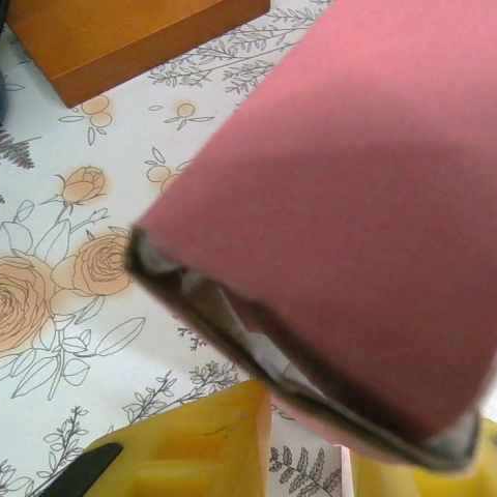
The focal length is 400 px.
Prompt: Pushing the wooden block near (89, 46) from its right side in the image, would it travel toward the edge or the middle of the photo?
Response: the edge

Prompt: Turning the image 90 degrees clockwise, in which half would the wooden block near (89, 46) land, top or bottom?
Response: top

